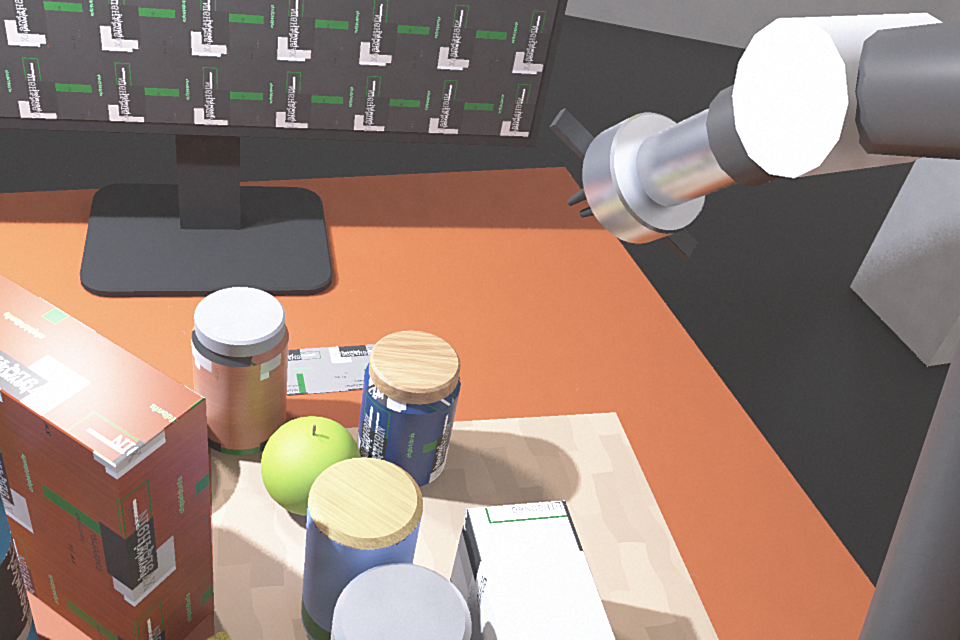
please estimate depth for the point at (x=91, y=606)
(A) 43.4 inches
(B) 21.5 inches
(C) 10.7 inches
B
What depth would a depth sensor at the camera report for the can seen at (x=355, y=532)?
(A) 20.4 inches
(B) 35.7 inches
A
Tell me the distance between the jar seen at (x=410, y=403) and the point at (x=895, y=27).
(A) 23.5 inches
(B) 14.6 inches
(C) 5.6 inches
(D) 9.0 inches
B
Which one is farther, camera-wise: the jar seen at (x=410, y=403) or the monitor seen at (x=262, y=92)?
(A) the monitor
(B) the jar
A
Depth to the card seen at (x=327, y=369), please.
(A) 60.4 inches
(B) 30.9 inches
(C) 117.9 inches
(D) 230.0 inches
B
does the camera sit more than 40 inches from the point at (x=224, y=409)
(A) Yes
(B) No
B
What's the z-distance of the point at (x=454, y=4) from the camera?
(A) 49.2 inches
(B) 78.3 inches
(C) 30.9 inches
C
